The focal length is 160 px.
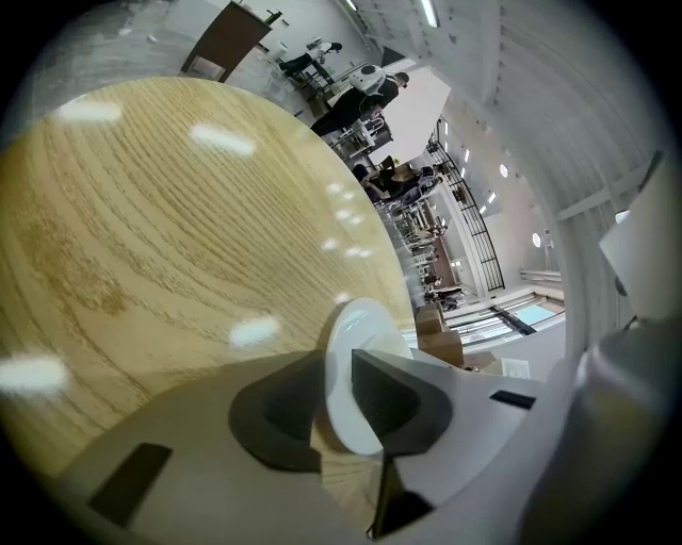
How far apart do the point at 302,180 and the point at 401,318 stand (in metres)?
0.28

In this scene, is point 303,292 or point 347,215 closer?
point 303,292

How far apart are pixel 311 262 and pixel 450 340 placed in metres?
2.60

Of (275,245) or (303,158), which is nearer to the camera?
(275,245)

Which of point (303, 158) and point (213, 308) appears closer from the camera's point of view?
point (213, 308)

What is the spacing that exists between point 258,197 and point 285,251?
42mm

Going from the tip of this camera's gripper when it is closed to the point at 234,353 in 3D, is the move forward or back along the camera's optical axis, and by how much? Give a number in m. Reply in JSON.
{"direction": "back", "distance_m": 0.042}

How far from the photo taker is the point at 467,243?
433.3 cm

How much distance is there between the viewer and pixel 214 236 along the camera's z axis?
0.225ft

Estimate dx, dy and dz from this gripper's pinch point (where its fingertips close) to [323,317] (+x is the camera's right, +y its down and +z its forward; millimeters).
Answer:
(-19, -17, 16)

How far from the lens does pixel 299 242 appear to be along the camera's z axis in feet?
0.40

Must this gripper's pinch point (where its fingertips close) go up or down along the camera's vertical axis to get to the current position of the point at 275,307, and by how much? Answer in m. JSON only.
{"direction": "up", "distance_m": 0.034}

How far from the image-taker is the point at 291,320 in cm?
9.3

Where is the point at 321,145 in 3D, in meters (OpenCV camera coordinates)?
(-0.026, -0.208, 0.221)

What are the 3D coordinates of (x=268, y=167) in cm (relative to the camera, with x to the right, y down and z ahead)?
(-5.7, -8.6, 11.2)

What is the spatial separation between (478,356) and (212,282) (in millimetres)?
3151

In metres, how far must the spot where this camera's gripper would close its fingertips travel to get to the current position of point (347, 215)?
0.17

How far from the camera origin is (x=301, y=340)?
9.4 centimetres

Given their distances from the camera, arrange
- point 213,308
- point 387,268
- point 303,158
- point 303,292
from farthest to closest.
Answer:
point 387,268
point 303,158
point 303,292
point 213,308

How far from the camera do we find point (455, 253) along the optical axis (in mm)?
4470

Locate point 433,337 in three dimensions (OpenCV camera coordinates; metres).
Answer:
(1.488, 1.017, 2.197)

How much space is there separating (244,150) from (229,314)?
11.7 cm

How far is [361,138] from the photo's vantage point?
85.44 inches

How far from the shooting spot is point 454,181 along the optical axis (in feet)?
14.92

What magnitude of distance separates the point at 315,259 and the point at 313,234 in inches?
0.93

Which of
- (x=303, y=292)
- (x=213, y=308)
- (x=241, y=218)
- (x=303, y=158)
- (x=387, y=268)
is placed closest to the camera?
(x=213, y=308)

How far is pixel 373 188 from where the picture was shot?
2.09 metres
